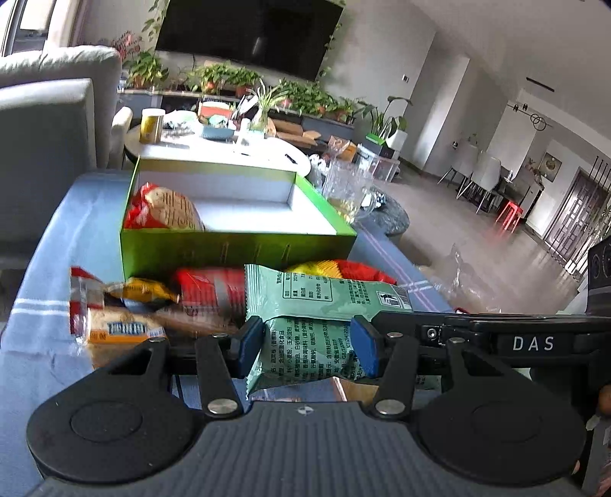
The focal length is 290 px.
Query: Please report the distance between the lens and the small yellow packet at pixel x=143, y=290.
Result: 21.3 centimetres.
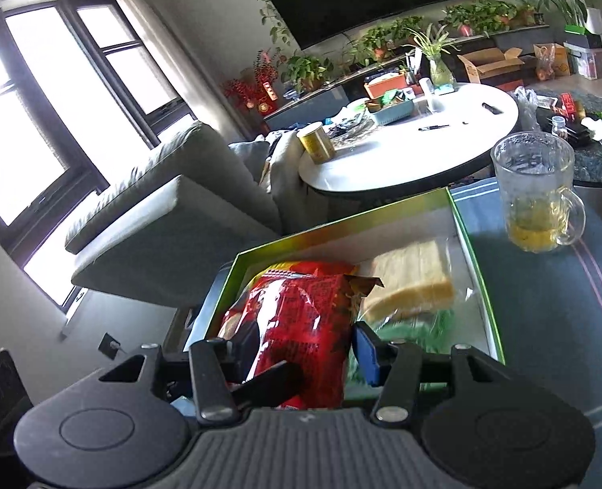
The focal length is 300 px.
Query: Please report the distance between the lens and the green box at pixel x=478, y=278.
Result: 19.2 centimetres.
